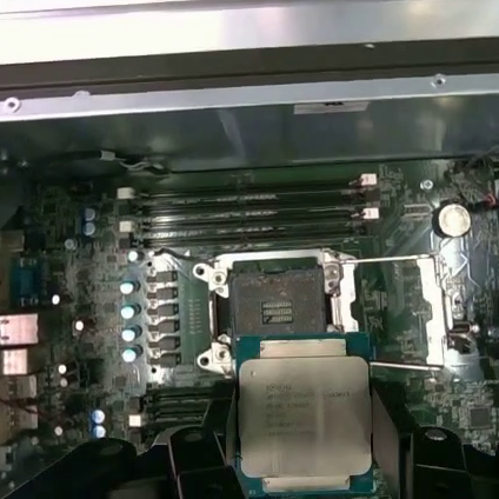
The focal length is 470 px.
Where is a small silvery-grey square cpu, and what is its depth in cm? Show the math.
Location: (304, 407)
Edge pixels: (303, 358), (305, 476)
Apparent size = sqrt((305 - 303)**2 + (476 - 358)**2) = 118 px
Physical size ~ 3.8 cm
Distance = focal length * physical size / apparent size = 470 * 3.8 / 118 = 15.1 cm
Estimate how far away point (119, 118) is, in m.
0.16
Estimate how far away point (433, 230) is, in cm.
29.5
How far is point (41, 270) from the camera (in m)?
0.29
